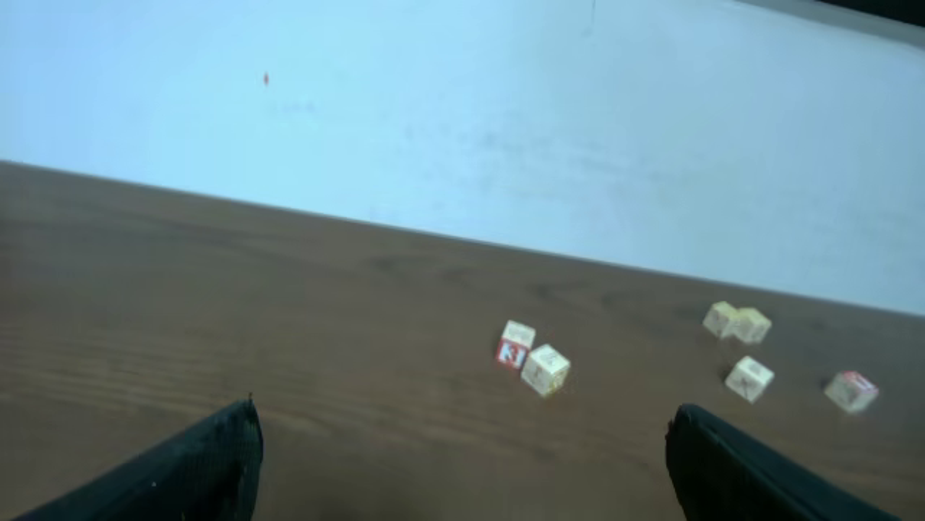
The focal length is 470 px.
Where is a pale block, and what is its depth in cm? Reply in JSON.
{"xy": [853, 391], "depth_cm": 49.8}
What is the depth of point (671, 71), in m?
0.562
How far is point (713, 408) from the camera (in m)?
0.466
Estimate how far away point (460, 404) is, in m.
0.406
